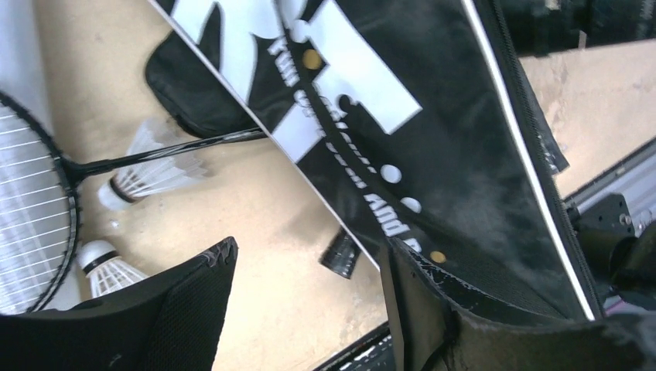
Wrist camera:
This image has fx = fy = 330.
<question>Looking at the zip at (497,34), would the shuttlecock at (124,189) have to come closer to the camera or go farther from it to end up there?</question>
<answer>closer</answer>
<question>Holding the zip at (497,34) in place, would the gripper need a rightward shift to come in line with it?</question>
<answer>yes</answer>
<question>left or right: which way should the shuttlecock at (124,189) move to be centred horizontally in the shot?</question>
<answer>right</answer>
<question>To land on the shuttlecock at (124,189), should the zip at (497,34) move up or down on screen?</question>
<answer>down</answer>
